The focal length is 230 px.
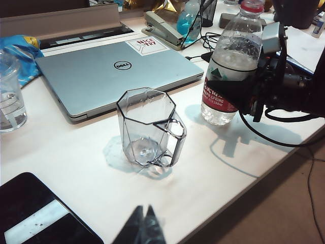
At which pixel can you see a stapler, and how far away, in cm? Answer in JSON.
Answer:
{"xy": [162, 28], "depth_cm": 67.9}

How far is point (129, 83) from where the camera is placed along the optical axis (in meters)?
0.489

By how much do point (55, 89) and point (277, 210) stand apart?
3.968ft

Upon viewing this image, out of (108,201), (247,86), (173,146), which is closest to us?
(108,201)

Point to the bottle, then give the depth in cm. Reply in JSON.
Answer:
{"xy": [233, 50], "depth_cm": 34.1}

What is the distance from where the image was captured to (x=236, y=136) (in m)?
0.436

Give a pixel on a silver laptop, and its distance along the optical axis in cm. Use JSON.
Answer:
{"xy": [117, 66], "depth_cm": 53.3}

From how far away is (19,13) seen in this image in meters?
0.625

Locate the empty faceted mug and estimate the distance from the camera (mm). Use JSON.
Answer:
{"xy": [149, 127], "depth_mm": 293}

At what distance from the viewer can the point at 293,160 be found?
1.464 metres

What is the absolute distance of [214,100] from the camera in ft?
1.322

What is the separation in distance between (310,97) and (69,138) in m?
0.379

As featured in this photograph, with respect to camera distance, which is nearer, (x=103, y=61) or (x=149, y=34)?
(x=103, y=61)

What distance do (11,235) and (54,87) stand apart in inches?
10.97

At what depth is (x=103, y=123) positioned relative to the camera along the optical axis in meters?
0.425

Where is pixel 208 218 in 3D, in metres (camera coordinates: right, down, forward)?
(0.056, 0.130, 0.314)

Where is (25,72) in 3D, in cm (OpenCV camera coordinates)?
(-30.6, -10.8, 50.0)

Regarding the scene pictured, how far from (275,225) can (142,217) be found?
107.6 cm

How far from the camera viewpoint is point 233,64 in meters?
0.348

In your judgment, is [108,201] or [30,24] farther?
[30,24]

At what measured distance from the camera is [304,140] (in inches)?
17.54
